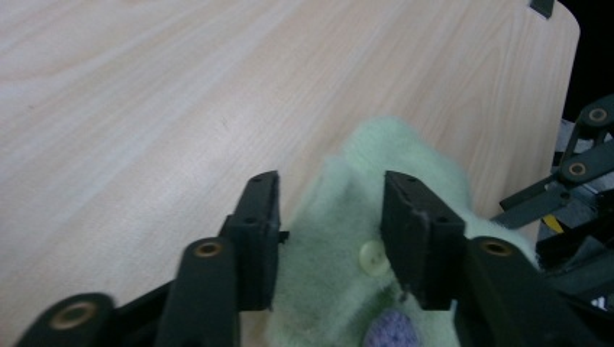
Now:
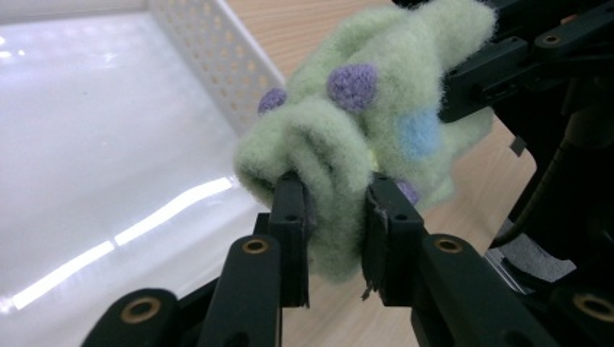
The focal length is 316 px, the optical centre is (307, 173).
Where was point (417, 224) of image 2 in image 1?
on the gripper
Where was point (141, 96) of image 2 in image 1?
out of view
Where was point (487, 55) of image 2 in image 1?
moved
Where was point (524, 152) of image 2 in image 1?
[556, 7]
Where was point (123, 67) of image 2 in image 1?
out of view
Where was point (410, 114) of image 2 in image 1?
moved
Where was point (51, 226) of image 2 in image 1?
out of view
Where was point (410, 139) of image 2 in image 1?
moved
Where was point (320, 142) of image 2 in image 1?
moved
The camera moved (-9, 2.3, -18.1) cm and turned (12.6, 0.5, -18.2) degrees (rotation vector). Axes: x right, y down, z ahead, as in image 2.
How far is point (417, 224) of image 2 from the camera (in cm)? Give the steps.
In image 1: it moves with the camera, so can't triangulate
Estimated depth ≈ 7.2 cm
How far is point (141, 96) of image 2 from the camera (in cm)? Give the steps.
In image 1: out of view, so can't triangulate
Estimated depth ≈ 25.6 cm
